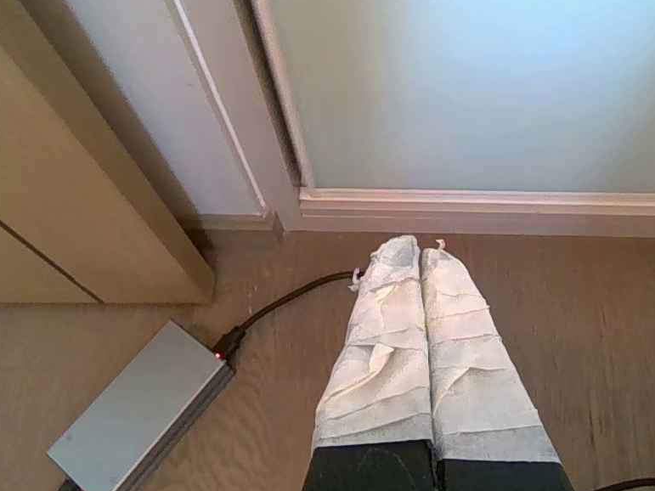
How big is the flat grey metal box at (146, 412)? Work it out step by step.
Real span ≈ 21.5 cm
Opposite edges: (78, 486), (207, 347)
Apparent span = √((207 - 78)² + (486 - 347)²) = 190 px
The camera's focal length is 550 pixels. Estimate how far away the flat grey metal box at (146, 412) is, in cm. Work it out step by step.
Distance from the camera = focal length · real span / apparent span = 550 · 21.5 / 190 = 62.2 cm
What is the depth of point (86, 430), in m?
0.67
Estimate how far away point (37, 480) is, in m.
0.69
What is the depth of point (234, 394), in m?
0.72
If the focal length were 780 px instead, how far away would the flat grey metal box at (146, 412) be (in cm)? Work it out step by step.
Distance from the camera = focal length · real span / apparent span = 780 · 21.5 / 190 = 88.3 cm
